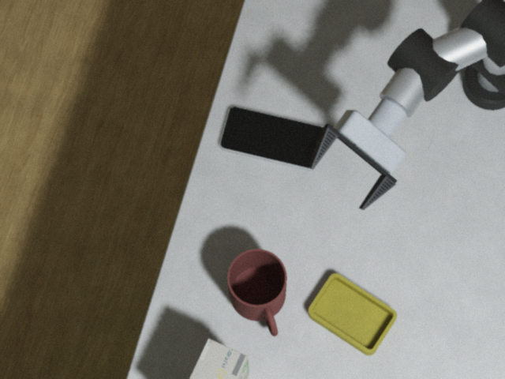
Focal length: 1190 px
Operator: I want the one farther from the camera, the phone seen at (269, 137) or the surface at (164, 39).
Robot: the surface at (164, 39)
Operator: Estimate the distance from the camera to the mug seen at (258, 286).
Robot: 179 cm
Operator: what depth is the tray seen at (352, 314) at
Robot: 178 cm
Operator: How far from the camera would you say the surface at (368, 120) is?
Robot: 159 cm
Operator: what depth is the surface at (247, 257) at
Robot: 173 cm
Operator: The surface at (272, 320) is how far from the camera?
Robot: 169 cm
